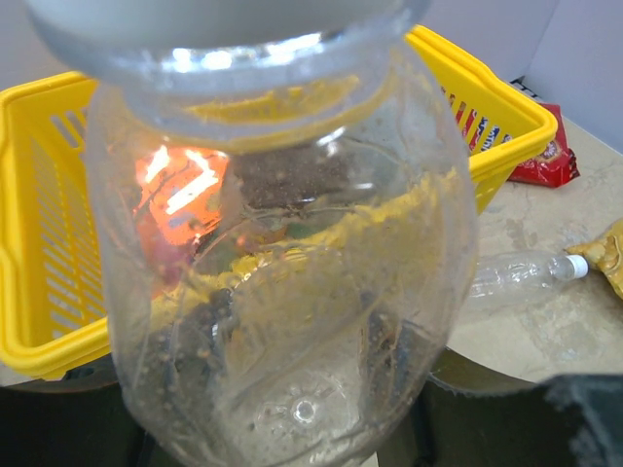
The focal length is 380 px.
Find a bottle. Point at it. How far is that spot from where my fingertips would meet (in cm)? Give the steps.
Where the fingertips would meet: pixel (296, 299), depth ≈ 14.8 cm
Bottle: pixel (518, 277), depth ≈ 48.8 cm
Ahead = object depth - fingertip depth = 48.8 - 14.8 = 34.0 cm
Right of the fingertips ≈ 26.8 cm
Down from the fingertips ≈ 2.9 cm
Total distance = √(ahead² + right² + down²) = √(34.0² + 26.8² + 2.9²) = 43.4 cm
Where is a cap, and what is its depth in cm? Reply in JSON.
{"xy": [580, 267], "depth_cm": 46.7}
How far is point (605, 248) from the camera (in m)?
0.475
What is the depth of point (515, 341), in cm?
45.6
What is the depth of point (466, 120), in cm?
40.3
